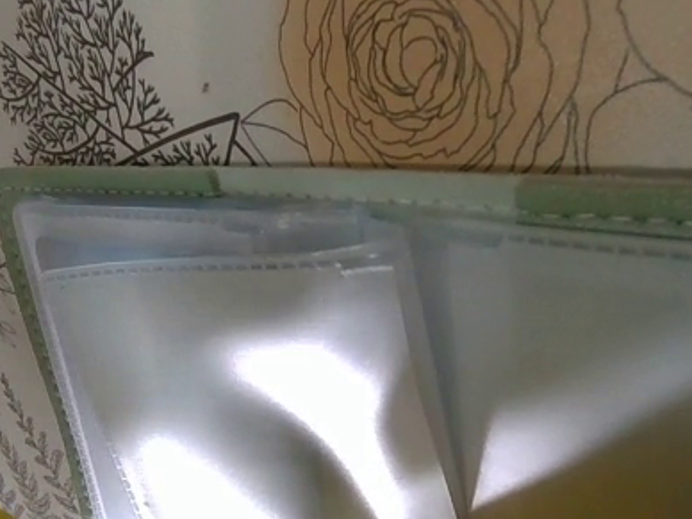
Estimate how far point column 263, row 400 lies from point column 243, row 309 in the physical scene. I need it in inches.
0.5 in

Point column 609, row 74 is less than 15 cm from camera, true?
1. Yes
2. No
1. Yes

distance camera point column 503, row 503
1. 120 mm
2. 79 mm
2. 79 mm

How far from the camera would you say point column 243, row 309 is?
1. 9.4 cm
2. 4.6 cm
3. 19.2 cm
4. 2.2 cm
1. 9.4 cm

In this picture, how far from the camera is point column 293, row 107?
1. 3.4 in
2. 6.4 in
1. 3.4 in

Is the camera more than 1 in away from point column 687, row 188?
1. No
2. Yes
2. Yes

